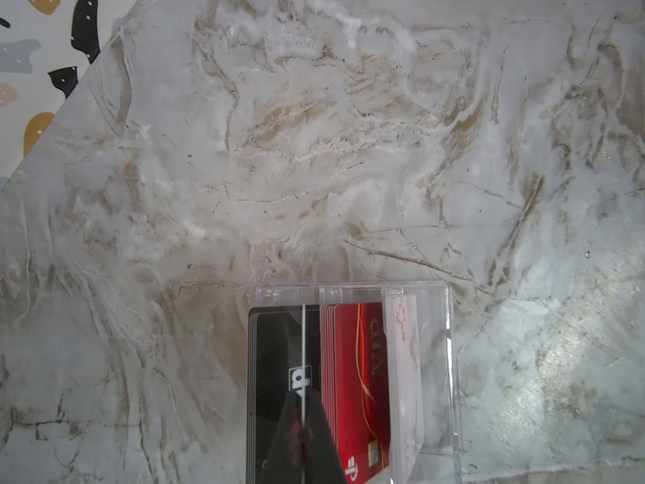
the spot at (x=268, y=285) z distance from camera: 202mm
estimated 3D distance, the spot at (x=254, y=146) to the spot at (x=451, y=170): 150mm
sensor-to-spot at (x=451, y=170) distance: 205mm
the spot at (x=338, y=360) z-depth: 134mm
